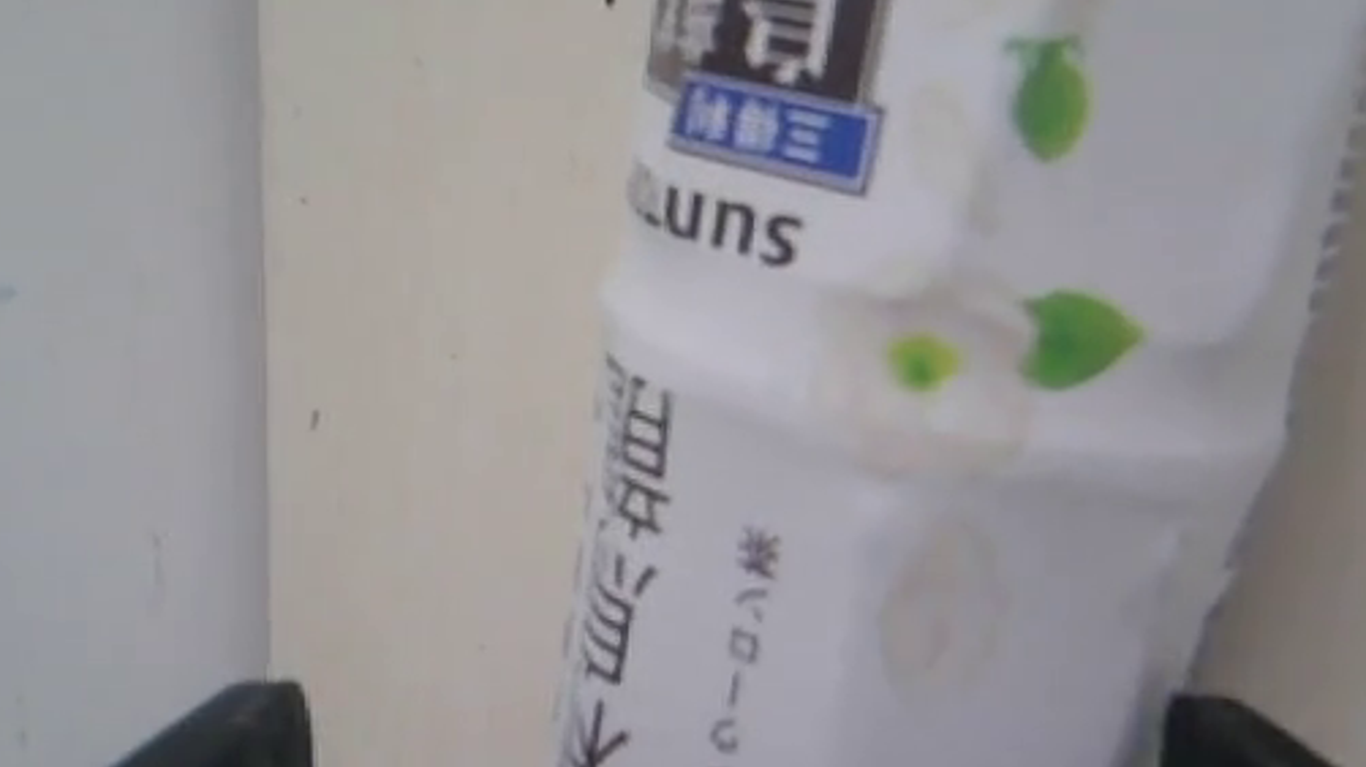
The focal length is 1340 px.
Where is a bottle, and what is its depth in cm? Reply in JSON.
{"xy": [931, 545], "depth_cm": 10.0}
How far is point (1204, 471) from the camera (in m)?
0.101
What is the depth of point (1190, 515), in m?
0.102
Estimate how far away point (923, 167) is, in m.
0.093
